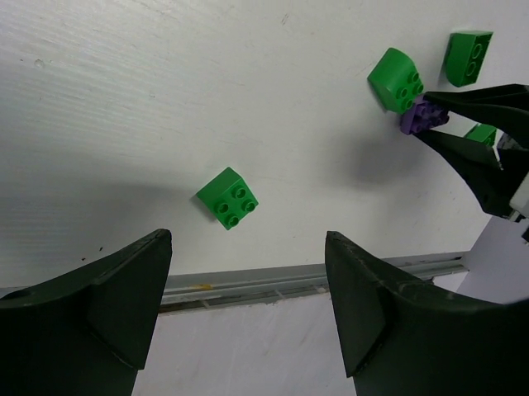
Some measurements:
> Starting a slow upward pan at the bottom of the picture, which would a viewer see before the other: the purple lego @ (425, 115) or the green lego @ (226, 195)?
The green lego
> If you cropped rows off the bottom of the photo one at a time, which of the green lego @ (226, 195) or the green brick @ (467, 45) would disappear first?
The green lego
> To push the green brick @ (467, 45) toward the gripper, which side of it should your hand go on, right or left, as seen from the camera?
Right
> To put the green lego @ (226, 195) on the opposite side of the purple lego @ (425, 115) in the camera's view, should it be moved left or right?
Right
> Would shifting the gripper slightly rightward, as seen by the camera, bring it nearer to the green brick @ (467, 45)?
Yes
> Which side of the frame, left or right, would you cut away to lose the green lego @ (226, 195) while keeping the purple lego @ (425, 115)?
Left
